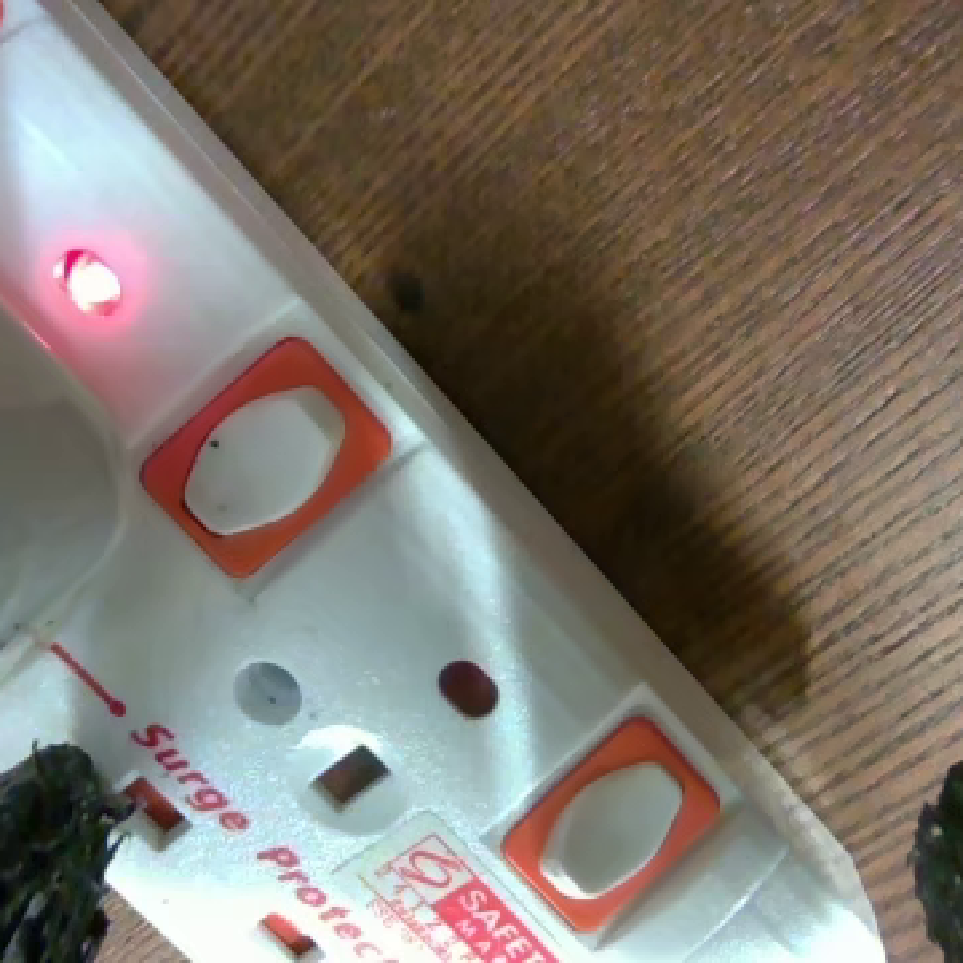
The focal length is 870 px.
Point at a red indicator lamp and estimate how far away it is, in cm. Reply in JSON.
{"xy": [89, 282], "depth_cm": 8.3}
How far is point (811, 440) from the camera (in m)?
0.10
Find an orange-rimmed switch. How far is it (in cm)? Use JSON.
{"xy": [619, 819], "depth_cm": 9.4}
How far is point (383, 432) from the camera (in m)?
0.09
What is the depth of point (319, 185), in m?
0.10
